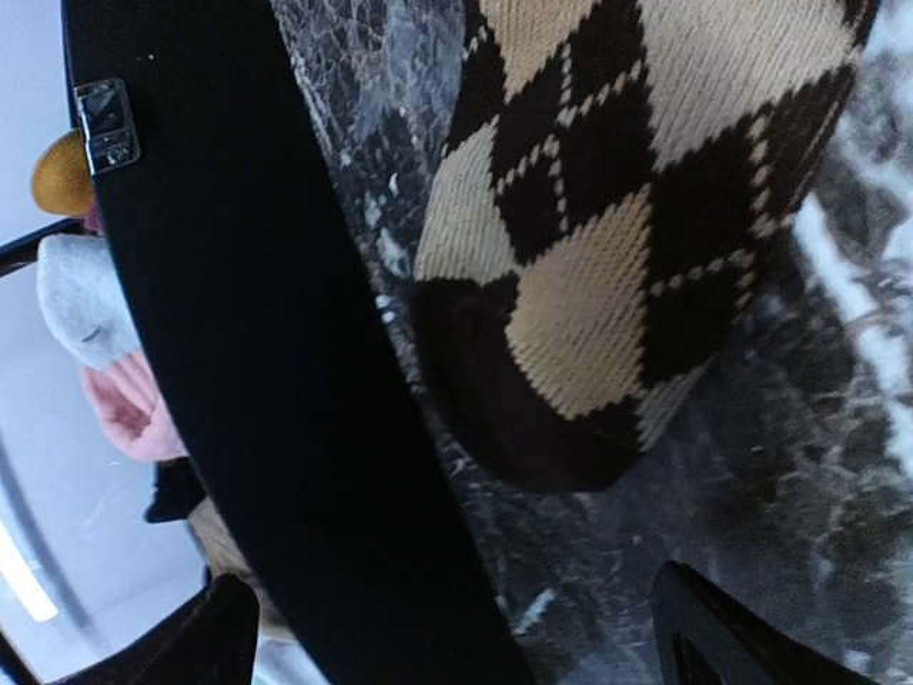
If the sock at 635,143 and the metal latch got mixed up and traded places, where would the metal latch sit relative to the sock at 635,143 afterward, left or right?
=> Right.
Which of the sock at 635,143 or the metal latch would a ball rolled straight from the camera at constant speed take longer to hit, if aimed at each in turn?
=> The metal latch.
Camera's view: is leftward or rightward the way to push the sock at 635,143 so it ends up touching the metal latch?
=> Leftward.
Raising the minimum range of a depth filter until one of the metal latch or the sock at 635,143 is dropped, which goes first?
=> The sock.
